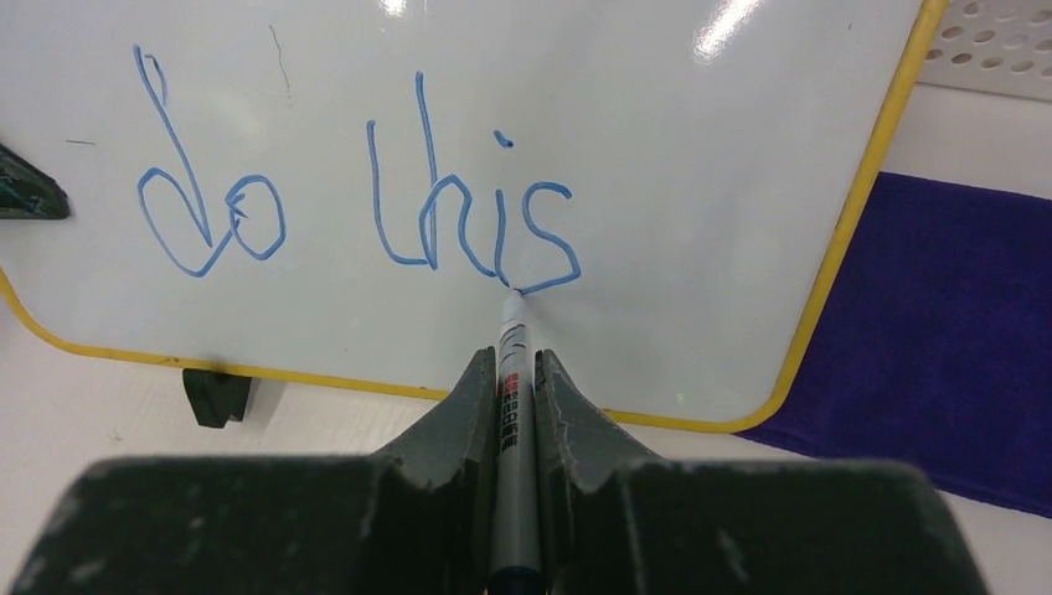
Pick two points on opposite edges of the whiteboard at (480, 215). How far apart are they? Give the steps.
Real size ≈ 30.6 cm
Edges: (73, 215), (856, 215)
Size in the image = 856 - 73 = 783 px
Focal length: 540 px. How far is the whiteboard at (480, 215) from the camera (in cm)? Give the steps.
Depth = focal length * real size / size in the image = 540 * 30.6 / 783 = 21.1 cm
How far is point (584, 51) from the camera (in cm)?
16.6
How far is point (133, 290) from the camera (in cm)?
24.0
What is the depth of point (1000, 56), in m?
0.28
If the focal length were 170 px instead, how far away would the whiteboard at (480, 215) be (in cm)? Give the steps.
Depth = focal length * real size / size in the image = 170 * 30.6 / 783 = 6.6 cm
